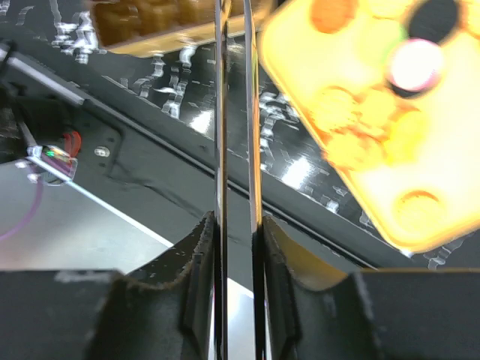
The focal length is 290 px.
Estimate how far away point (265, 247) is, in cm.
10.7
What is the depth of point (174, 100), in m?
0.361
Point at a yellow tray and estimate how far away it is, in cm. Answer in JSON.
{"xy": [421, 202], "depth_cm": 32.1}
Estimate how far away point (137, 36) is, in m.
0.331
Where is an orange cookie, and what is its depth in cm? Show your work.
Location: (331, 16)
Endpoints: (310, 16), (354, 16)
Apparent size = 354 - 310 = 44 px
Real size ≈ 4.2 cm
Distance from the camera = focal length * real size / apparent size = 290 * 4.2 / 44 = 27.7 cm
